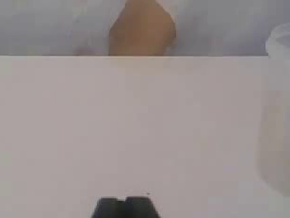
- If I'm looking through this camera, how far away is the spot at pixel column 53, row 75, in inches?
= 24.3
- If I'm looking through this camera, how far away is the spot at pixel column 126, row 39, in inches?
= 27.7
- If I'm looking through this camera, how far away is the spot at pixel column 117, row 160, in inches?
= 18.3
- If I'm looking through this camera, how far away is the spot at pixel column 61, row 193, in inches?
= 16.5
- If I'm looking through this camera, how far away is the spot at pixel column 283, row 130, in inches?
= 16.1
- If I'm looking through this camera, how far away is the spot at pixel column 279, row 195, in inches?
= 17.1
